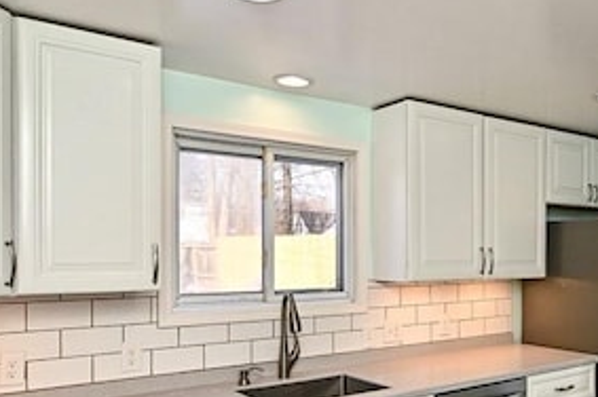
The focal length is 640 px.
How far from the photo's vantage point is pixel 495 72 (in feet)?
8.64

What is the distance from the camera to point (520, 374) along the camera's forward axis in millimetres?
2949

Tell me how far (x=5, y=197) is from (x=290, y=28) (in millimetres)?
1034

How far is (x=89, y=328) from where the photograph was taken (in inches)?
104

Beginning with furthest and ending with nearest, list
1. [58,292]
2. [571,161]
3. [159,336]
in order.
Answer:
1. [571,161]
2. [159,336]
3. [58,292]

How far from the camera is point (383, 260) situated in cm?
318

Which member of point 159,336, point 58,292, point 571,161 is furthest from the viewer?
point 571,161

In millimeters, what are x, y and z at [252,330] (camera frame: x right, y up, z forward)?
(-196, -603, 2979)

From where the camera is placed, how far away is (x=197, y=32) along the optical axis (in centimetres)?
237

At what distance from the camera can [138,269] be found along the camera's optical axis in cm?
240

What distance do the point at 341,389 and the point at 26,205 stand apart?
1.57 m

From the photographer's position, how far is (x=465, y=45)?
231cm

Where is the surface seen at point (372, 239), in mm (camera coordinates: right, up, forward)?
(386, -213, 3275)

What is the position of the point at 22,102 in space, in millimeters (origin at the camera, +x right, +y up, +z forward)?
(-832, 288, 2252)

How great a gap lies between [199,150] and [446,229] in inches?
48.2

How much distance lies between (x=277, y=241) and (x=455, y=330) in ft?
3.95

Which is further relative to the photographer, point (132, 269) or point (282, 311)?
point (282, 311)

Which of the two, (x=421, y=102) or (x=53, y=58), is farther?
(x=421, y=102)

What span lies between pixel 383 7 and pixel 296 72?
2.64ft

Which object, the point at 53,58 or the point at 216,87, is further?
the point at 216,87

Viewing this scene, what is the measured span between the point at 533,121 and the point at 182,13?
213 centimetres

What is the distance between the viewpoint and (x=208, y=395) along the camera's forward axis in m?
2.66

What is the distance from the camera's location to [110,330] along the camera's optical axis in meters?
2.68
